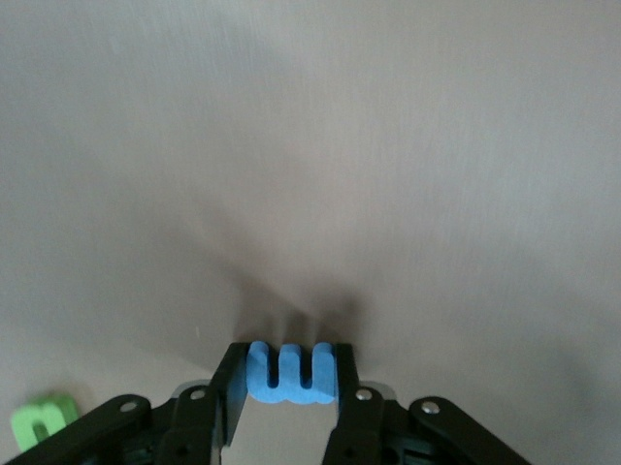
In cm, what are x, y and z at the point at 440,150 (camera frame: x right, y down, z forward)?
(4.7, -3.2, 13.9)

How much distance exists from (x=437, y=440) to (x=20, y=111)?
0.175m

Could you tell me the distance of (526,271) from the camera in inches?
5.87

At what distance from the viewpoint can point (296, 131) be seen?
137 millimetres

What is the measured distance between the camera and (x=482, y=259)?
0.485ft

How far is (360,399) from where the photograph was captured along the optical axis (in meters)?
0.114

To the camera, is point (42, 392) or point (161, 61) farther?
point (42, 392)

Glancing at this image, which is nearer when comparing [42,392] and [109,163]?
[109,163]

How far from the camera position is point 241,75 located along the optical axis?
0.133 meters

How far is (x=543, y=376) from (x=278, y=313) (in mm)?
116

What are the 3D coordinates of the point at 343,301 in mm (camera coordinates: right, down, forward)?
(12, 26, 152)

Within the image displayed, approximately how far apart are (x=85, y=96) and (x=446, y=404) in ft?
0.522

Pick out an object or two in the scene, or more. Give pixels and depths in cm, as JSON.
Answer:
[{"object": "blue letter", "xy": [291, 371], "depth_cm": 14.7}]

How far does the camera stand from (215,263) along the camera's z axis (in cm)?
14.9

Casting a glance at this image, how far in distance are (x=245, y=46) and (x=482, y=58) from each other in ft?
0.274

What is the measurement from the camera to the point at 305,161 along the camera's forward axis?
140 millimetres

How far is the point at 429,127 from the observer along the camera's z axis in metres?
0.137
